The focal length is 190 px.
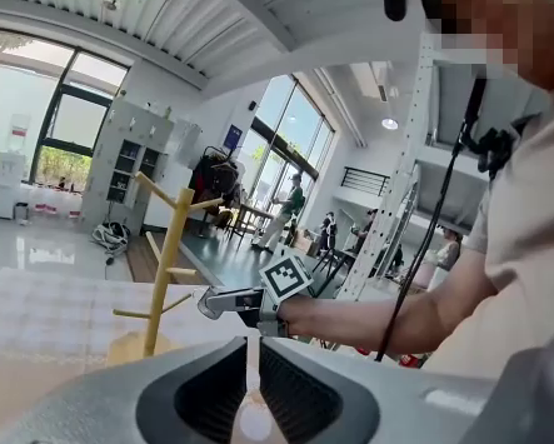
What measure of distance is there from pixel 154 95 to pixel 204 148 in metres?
1.21

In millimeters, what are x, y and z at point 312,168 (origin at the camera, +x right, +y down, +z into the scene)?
(1104, -1700, 5916)

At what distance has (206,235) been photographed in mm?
3216

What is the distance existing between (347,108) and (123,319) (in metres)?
6.32

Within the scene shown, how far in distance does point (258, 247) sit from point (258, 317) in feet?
11.84

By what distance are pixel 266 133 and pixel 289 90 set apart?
140.5cm

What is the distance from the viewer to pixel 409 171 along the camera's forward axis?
468mm

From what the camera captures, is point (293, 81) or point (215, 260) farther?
point (293, 81)

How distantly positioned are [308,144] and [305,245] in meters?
3.04

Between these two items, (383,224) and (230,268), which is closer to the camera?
(383,224)

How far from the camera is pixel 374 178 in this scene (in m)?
5.83

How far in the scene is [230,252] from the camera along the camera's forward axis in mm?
2896

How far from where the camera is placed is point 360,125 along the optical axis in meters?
5.96

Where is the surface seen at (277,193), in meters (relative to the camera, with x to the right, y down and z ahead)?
(0.004, -0.797, 5.226)

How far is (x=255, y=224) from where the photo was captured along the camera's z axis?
14.169 ft

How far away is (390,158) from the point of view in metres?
5.47

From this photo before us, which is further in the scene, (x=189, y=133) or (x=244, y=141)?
(x=244, y=141)

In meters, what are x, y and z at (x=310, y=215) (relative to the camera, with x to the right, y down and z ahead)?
(1.066, -0.206, 5.976)

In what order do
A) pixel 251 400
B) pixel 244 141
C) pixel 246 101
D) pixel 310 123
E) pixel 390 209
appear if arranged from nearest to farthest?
pixel 251 400 < pixel 390 209 < pixel 246 101 < pixel 244 141 < pixel 310 123

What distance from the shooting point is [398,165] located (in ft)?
1.61

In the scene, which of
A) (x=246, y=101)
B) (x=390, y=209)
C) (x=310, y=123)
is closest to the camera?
(x=390, y=209)

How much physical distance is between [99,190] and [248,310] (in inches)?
112.04

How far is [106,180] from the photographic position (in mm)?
1952
